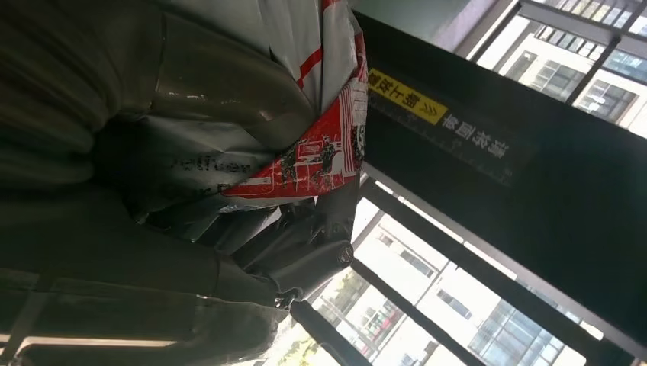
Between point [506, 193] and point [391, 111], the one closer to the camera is point [506, 193].
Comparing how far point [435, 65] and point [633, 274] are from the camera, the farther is point [435, 65].
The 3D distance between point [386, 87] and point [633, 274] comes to twenty-three centimetres.
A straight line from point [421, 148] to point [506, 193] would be eight centimetres long.
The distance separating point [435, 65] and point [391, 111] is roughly six centimetres.
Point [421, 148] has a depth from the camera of twenty-nine centimetres.
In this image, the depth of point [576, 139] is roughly twenty-six centimetres.
